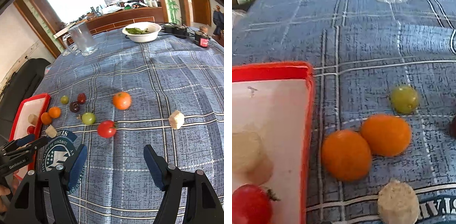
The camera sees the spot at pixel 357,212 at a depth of 14.9 centimeters.
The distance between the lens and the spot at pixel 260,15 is 37.5 centimeters.
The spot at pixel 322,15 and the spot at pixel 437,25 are 17.4 centimeters apart.
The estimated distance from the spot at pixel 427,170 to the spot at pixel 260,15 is 37.9 centimeters.
